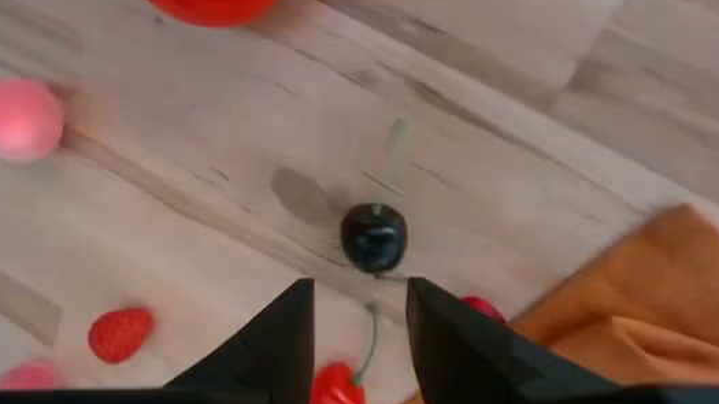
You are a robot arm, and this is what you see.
The estimated width of the dark cherry-like ball at [373, 232] is 0.9 inches.
Depth-wise, of the strawberry at [119, 330] and the dark cherry-like ball at [373, 232], the nearer is the dark cherry-like ball.
